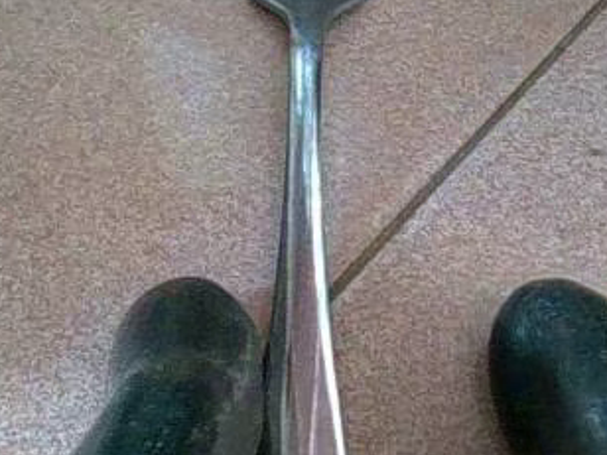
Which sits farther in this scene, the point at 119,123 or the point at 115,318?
the point at 119,123

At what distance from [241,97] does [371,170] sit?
0.086 ft

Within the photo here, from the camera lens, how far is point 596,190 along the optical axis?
0.400 feet

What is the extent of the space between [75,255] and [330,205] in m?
0.038

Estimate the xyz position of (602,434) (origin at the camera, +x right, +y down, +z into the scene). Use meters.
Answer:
(0.028, 0.019, 0.071)

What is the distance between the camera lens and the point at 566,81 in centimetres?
13.5

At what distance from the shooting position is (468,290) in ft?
0.367

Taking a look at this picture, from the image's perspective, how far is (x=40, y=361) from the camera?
0.109m

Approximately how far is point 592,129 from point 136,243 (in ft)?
0.246

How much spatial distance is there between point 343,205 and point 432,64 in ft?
0.111

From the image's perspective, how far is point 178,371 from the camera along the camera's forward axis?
0.083 m

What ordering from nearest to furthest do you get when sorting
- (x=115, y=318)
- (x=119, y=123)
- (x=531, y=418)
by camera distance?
(x=531, y=418), (x=115, y=318), (x=119, y=123)

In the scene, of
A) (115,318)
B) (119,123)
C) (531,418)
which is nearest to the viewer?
(531,418)

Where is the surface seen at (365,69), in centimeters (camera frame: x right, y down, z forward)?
(1.1, -2.7, 13.8)

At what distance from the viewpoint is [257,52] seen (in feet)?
0.461

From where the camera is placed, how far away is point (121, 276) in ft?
0.379

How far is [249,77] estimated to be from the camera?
0.450 feet

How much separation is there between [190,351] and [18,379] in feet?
0.099

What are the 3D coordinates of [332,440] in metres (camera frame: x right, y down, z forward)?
(0.004, 0.028, 0.101)

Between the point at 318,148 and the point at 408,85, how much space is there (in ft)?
0.072

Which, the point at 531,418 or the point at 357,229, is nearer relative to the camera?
the point at 531,418

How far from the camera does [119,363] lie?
9.9cm
